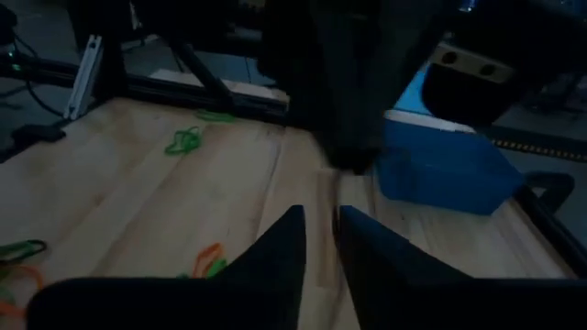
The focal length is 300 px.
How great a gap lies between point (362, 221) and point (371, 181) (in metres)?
0.381

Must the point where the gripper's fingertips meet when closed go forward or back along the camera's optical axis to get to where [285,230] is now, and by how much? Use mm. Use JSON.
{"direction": "back", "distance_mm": 27}

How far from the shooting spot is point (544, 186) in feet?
1.554

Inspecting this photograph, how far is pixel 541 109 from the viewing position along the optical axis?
3.508m

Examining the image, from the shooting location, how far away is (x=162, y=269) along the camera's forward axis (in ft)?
0.931

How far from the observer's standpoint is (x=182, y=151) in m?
0.450

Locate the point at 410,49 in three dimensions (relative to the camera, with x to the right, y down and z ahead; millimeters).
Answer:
(41, -42, 106)

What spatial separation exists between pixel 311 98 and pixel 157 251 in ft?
0.888

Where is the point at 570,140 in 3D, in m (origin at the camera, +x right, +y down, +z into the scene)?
(2.586, -0.243, 2.784)

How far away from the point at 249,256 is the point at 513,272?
1.302ft

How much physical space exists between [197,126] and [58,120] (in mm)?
211

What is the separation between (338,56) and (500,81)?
10.0cm

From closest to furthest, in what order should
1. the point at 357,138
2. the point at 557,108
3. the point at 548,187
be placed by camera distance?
1. the point at 357,138
2. the point at 548,187
3. the point at 557,108

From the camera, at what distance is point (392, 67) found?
3.75 inches

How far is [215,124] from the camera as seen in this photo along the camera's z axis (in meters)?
0.538

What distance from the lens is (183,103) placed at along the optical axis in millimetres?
572

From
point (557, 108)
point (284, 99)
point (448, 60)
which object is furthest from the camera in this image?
point (557, 108)

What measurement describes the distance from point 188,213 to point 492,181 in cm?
39.2

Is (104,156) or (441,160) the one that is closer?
(104,156)

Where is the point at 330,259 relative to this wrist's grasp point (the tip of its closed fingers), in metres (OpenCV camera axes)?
(0.027, 0.083, 0.213)

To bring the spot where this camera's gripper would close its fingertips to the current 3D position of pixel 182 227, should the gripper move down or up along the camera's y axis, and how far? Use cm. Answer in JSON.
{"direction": "down", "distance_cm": 4.9}

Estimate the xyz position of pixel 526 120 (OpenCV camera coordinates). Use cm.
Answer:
(244.3, -48.6, 312.1)

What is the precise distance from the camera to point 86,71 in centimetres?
49.2

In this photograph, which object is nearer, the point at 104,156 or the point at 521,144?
the point at 104,156

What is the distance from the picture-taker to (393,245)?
7.3 cm

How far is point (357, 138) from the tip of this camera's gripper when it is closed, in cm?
4.0

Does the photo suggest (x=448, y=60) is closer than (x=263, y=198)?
Yes
